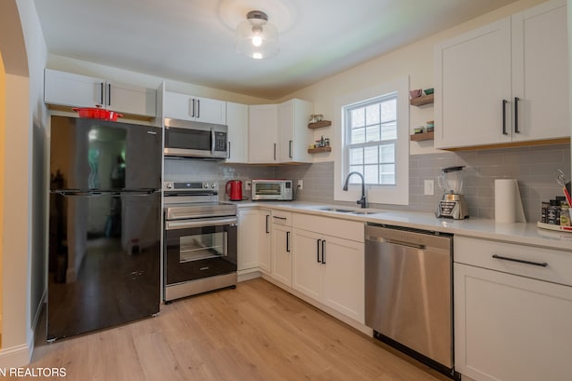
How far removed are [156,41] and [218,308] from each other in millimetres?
2482

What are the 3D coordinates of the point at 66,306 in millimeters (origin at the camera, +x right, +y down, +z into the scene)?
(-1631, 866, 2071)

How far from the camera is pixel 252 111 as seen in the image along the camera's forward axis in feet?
12.0

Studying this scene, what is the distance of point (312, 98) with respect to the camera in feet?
11.8

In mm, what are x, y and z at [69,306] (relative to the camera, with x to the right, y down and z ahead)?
(-1616, 869, 2079)

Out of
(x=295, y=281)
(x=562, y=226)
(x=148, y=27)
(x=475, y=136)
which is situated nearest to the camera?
(x=562, y=226)

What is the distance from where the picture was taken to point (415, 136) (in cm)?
243

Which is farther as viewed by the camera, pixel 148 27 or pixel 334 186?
pixel 334 186

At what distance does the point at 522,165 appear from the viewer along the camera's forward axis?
1.93 m

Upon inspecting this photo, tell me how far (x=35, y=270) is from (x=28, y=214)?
2.02 ft

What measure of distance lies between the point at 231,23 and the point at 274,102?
210 cm

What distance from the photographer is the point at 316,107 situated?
140 inches

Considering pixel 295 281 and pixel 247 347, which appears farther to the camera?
pixel 295 281

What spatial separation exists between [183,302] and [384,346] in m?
1.86

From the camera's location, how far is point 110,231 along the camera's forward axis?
221cm

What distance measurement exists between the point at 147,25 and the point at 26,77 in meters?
0.93

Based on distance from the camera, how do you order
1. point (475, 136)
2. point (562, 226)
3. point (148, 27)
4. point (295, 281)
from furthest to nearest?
point (295, 281) > point (148, 27) > point (475, 136) > point (562, 226)

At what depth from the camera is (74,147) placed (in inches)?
80.2

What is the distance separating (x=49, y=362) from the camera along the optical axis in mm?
1825

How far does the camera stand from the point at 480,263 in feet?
5.16

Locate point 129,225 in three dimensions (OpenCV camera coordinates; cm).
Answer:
(-129, 29, 231)

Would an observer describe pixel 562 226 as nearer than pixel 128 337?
Yes

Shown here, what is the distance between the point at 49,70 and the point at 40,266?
5.65ft
